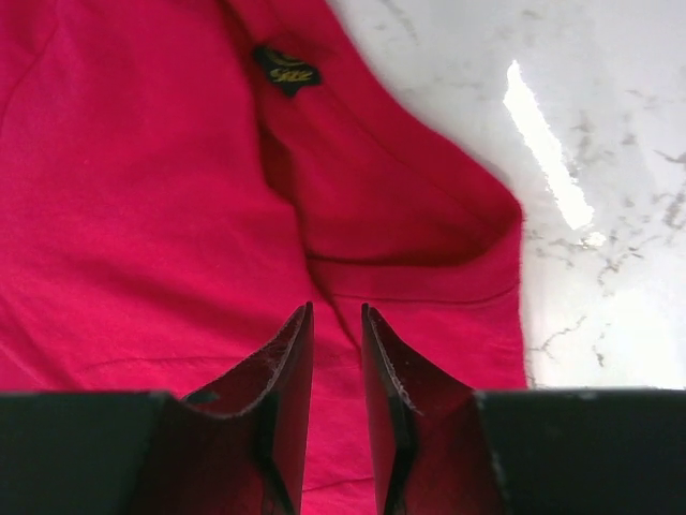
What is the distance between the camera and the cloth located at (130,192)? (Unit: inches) 5.8 in.
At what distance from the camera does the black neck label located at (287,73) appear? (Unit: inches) 4.7 in.
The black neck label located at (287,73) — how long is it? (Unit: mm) 18 mm.
